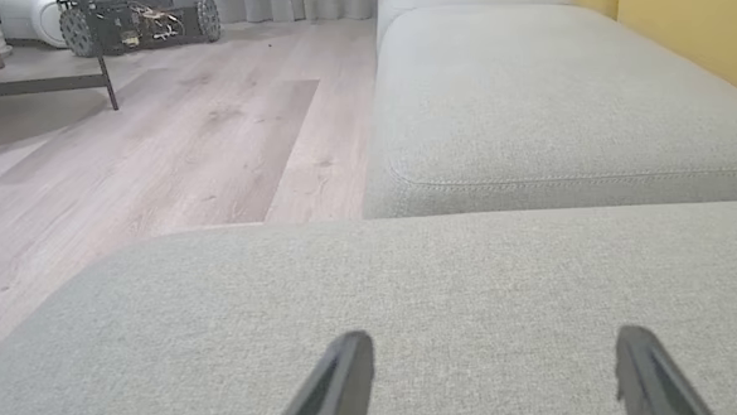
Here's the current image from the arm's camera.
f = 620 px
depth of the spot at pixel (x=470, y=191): 65.4 cm.
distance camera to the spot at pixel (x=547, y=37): 115.0 cm.
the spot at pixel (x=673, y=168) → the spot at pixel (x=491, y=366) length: 44.3 cm.
